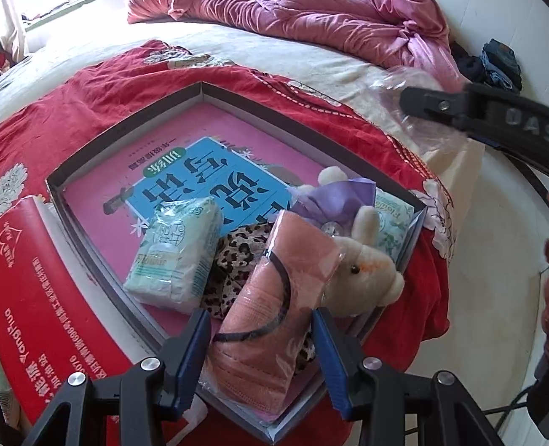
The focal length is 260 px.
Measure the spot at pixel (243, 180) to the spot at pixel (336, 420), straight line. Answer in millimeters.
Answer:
213
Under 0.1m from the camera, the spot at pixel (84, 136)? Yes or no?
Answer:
no
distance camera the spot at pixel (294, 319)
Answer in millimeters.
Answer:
109
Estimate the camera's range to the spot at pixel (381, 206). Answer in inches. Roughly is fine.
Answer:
8
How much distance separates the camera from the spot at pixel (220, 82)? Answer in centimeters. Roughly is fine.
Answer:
33
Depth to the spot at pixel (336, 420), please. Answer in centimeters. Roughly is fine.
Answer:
14
